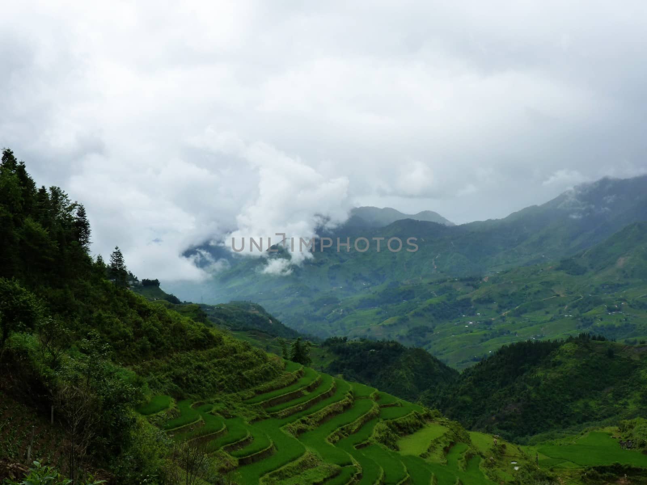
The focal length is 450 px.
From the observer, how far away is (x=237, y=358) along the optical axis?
155 ft

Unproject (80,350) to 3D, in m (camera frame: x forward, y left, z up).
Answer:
(31.08, 16.94, -7.50)

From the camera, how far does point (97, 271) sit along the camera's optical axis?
141 feet

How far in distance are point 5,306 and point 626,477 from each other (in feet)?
232

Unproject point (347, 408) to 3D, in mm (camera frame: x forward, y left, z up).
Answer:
(50344, -2759, -18677)

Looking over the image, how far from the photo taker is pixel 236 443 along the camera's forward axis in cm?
3155

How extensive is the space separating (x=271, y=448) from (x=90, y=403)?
17364 millimetres

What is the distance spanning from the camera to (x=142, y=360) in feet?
125

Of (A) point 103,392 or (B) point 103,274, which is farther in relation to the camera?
(B) point 103,274

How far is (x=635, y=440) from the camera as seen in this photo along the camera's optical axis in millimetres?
69688

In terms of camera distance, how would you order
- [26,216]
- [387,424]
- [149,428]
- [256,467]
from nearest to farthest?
[149,428] → [256,467] → [26,216] → [387,424]

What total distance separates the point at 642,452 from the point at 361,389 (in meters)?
43.4

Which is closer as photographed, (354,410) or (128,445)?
(128,445)

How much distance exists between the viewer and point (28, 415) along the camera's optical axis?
20266 mm

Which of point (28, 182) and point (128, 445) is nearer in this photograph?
point (128, 445)

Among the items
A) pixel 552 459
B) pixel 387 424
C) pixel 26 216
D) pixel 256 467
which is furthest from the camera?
pixel 552 459

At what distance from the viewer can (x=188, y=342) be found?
44875mm

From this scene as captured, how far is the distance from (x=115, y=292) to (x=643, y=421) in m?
87.4

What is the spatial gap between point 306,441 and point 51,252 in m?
26.6

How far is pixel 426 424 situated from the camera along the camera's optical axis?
5672 cm

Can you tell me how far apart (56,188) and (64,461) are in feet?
116

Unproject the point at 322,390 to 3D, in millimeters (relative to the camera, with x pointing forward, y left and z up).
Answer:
(50844, 69, -16836)

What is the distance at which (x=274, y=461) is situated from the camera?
3105cm
